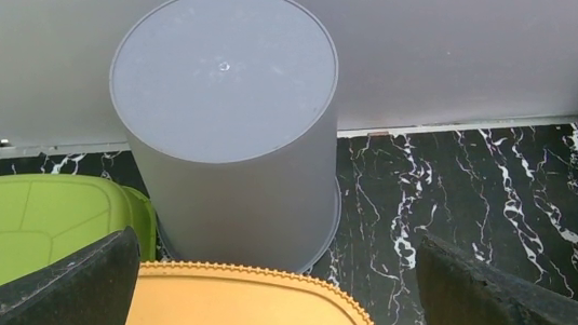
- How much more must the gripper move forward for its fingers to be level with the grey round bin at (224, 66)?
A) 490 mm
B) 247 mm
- B)
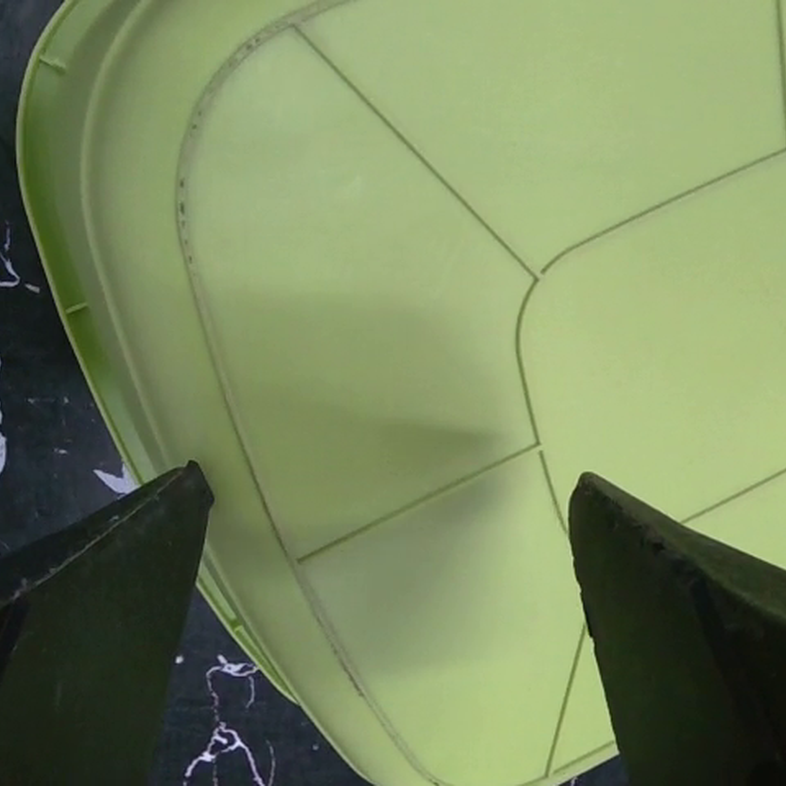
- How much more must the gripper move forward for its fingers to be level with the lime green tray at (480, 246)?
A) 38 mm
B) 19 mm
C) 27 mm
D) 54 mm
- A)
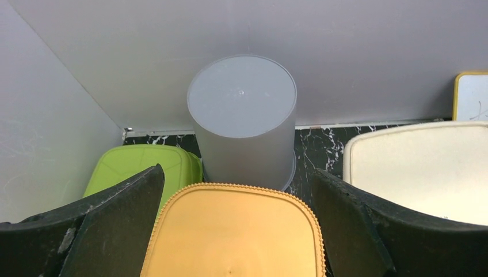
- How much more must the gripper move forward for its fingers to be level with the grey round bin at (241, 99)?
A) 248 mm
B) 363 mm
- A)
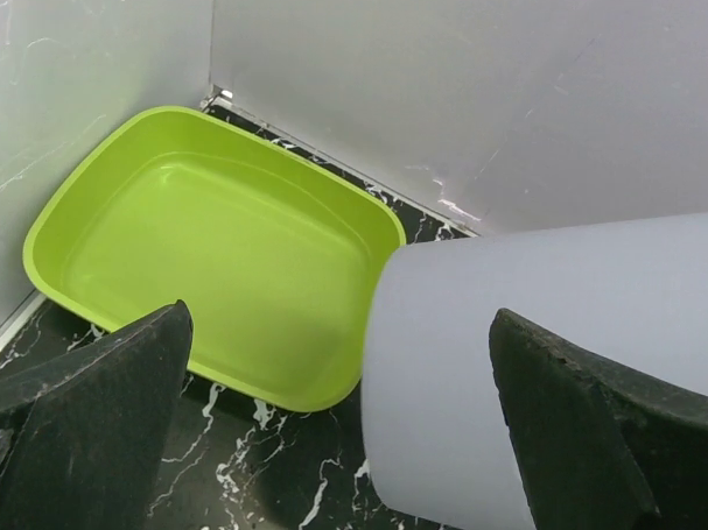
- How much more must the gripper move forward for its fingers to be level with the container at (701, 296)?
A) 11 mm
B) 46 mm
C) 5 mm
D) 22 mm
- B)
